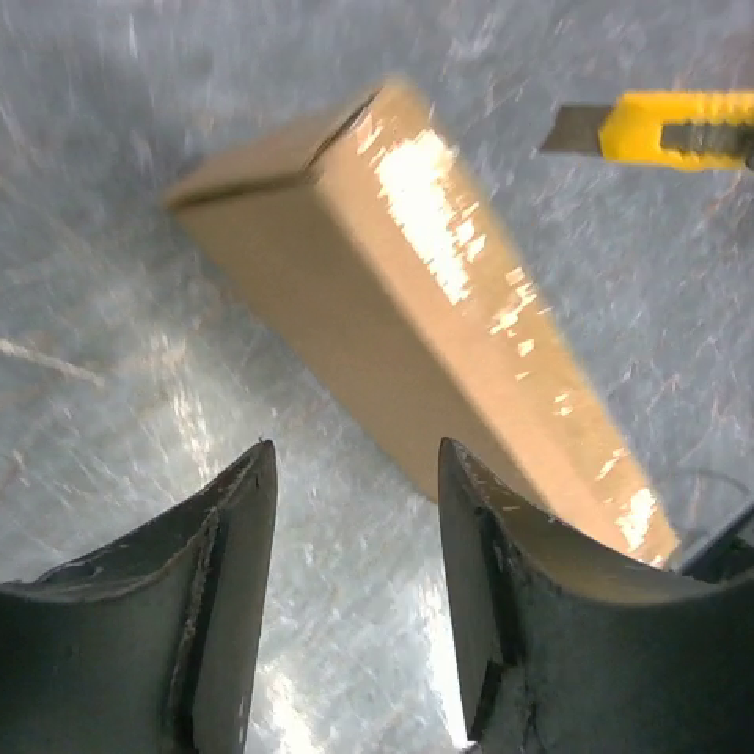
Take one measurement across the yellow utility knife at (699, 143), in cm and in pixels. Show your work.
Physical size ≈ 2.2 cm
Opposite edges: (699, 92), (700, 171)
Apparent size = sqrt((700 - 699)^2 + (171 - 92)^2) = 79 px
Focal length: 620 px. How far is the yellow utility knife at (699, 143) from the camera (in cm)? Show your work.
Depth = focal length * physical size / apparent size = 620 * 2.2 / 79 = 17.3 cm
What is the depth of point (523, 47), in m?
0.347
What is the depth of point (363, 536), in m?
0.318
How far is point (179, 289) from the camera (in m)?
0.250
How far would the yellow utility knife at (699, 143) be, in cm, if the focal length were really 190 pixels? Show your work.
Depth = focal length * physical size / apparent size = 190 * 2.2 / 79 = 5.3 cm
